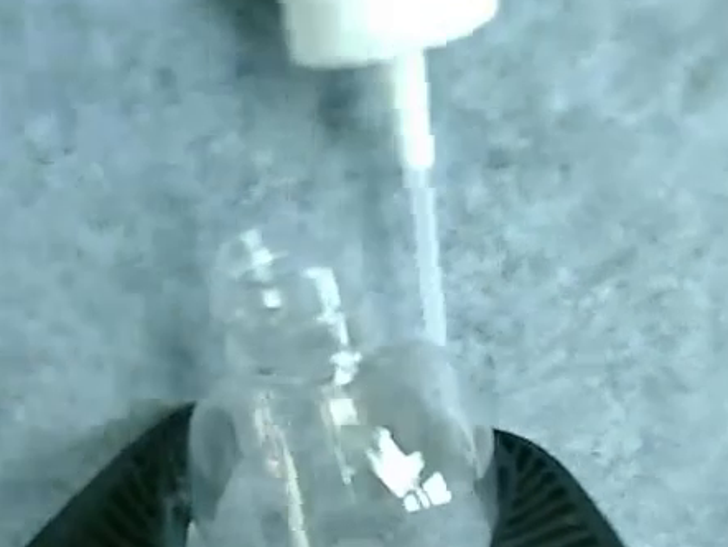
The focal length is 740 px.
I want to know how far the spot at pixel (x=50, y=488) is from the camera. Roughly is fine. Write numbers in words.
Twelve centimetres.
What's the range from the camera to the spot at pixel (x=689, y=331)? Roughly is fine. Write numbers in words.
Thirteen centimetres.
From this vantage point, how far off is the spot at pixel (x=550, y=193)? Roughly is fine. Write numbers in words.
Twelve centimetres.
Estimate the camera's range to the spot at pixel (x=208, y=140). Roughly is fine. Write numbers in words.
Ten centimetres.
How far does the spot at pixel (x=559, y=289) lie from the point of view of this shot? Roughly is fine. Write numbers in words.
Twelve centimetres.
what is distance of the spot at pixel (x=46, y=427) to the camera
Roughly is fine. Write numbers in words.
Eleven centimetres.
